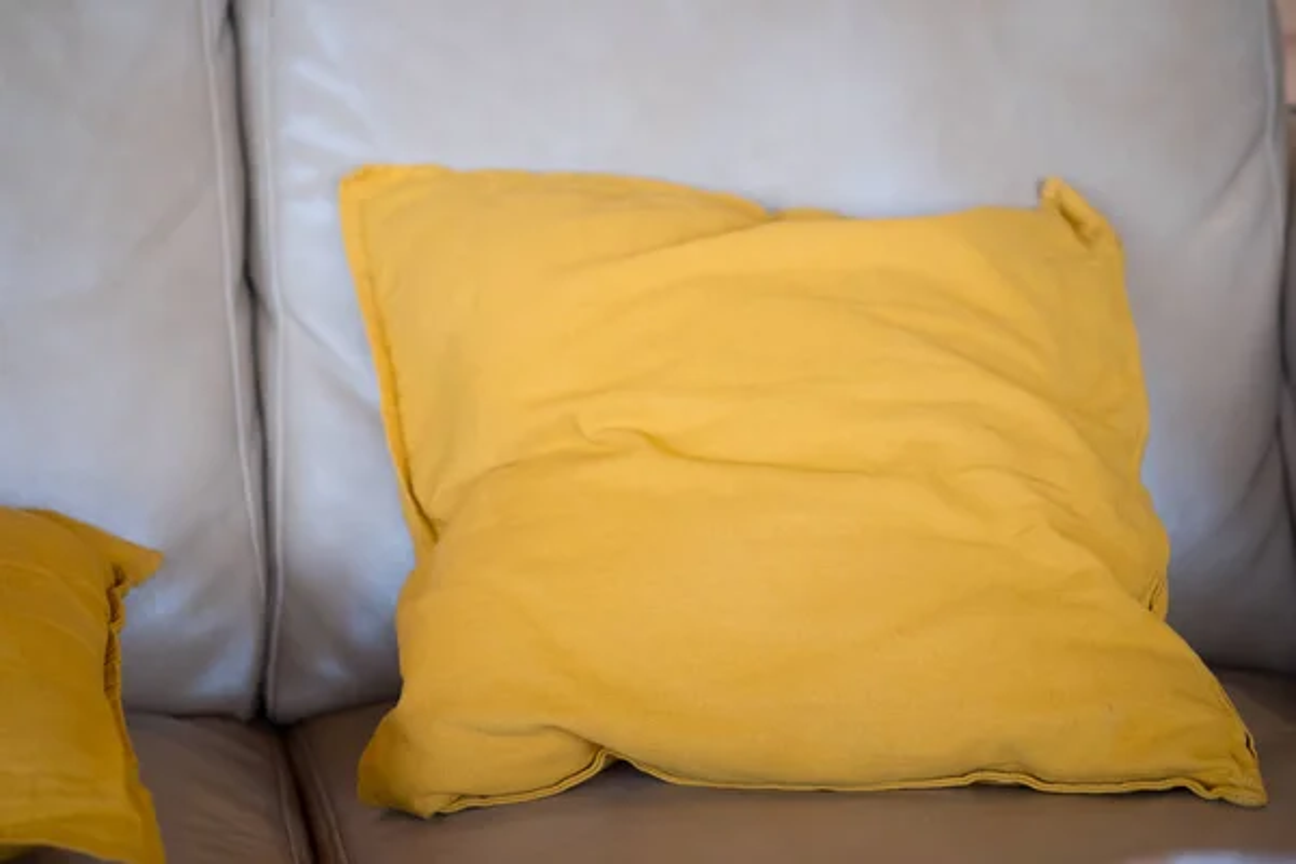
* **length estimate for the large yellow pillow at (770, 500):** 0.49 metres
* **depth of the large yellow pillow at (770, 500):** 1.09 metres
